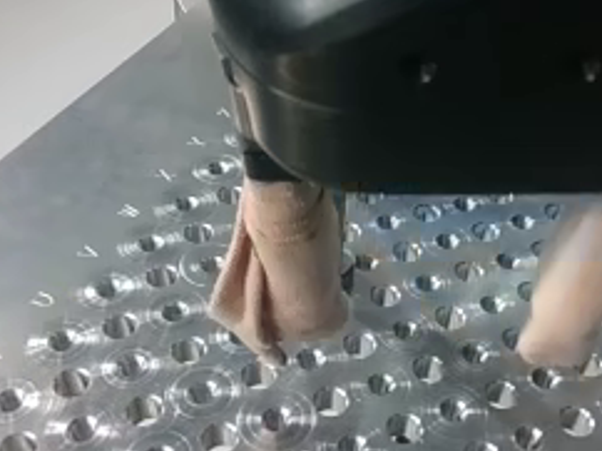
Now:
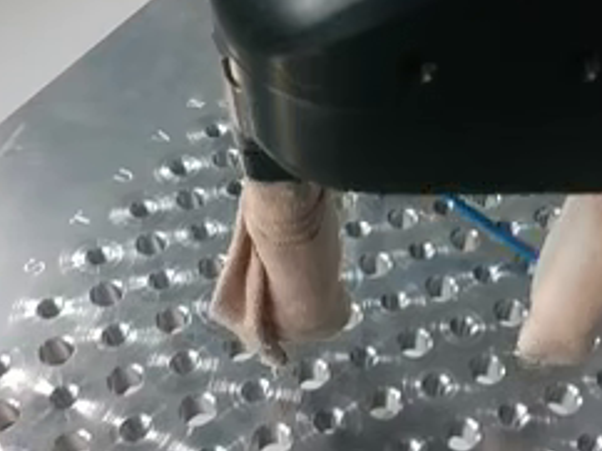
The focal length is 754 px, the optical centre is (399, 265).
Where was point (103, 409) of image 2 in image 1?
out of view
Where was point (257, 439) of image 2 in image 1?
out of view
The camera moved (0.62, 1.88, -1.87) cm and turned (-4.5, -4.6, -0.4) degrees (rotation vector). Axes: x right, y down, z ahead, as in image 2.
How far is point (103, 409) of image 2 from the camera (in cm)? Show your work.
In image 1: out of view, so can't triangulate
Depth by eye ≈ 18.1 cm
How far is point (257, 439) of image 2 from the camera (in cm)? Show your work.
In image 1: out of view, so can't triangulate
Depth by eye ≈ 17.8 cm
